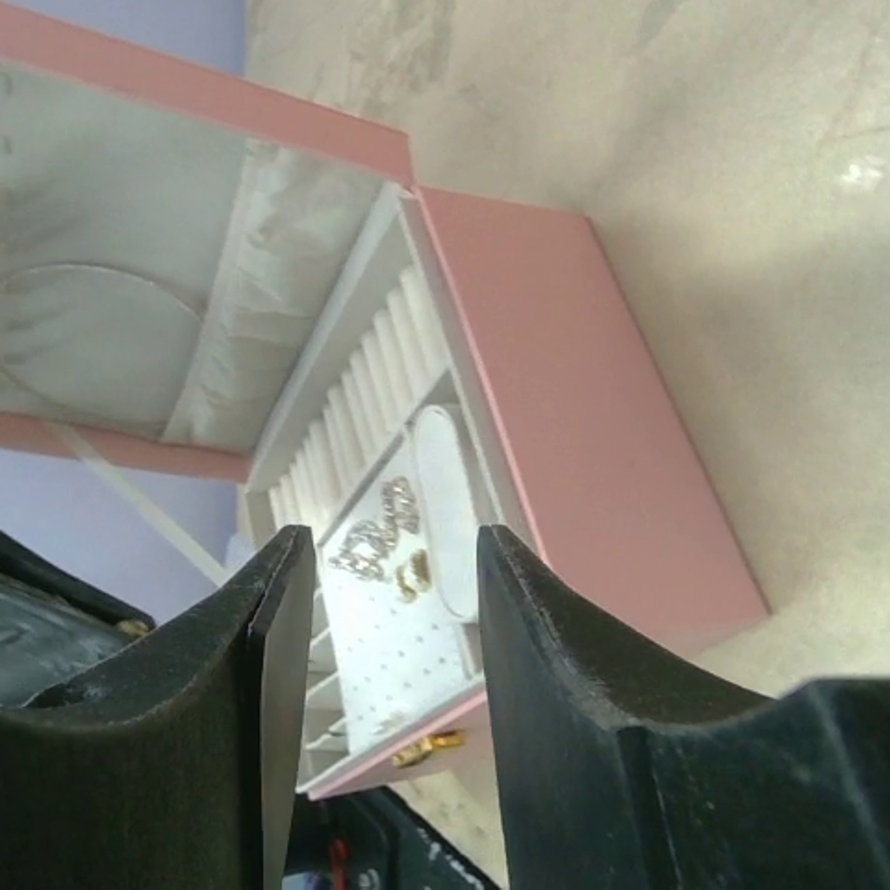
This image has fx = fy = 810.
Input: Tell me how much farther the gripper must advance to line up with the pink rectangular jewellery box at (193,292). No need to be exact.
Output: Approx. 198 mm.
Input: Say whether the arm needs to shift left or right to align with the pink rectangular jewellery box at (193,292).
Output: Left.
